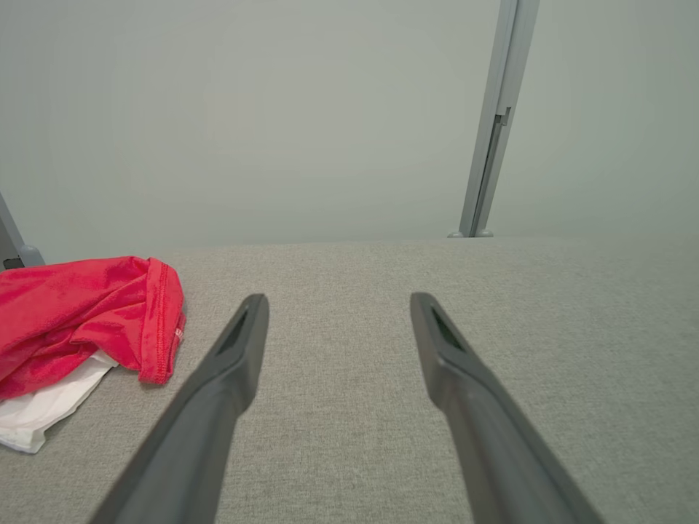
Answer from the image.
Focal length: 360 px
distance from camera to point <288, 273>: 16.4 in
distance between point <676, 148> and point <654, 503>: 33.6 in
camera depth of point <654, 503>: 7.7 in
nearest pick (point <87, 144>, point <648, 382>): point <648, 382>
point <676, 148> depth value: 29.6 in
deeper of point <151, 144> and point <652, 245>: point <151, 144>
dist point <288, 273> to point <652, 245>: 19.9 in
